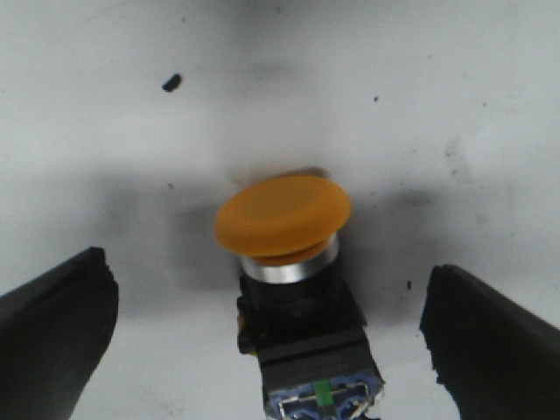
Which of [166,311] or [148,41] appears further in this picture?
[166,311]

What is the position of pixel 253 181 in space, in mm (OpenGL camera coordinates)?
(-8, 3, -133)

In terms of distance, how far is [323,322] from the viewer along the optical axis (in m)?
0.123

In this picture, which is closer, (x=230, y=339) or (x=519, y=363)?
(x=519, y=363)

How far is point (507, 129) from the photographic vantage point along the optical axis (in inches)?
5.25

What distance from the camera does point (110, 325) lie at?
0.310 ft

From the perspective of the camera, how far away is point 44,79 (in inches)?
4.70

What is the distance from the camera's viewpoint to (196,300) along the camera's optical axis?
14.4 centimetres

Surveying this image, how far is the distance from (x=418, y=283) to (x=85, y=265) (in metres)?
0.108

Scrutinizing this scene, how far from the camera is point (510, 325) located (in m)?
0.073

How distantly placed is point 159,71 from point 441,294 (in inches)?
3.65

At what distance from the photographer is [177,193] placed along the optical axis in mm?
132

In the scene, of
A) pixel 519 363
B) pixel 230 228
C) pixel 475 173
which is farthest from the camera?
pixel 475 173

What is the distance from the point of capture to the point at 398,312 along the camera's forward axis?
0.496 feet

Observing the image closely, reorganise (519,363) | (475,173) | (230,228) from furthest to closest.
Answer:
(475,173), (230,228), (519,363)

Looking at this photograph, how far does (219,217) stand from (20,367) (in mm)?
63

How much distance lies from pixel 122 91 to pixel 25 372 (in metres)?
0.078

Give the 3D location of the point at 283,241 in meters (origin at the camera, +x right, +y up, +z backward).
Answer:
(0.001, -0.013, -0.109)

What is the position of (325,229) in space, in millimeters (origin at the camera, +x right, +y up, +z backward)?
(12, -10, -111)

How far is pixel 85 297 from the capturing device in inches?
3.29

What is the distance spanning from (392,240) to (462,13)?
71 millimetres

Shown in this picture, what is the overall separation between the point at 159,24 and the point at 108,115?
0.097 feet

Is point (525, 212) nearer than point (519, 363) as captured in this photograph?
No
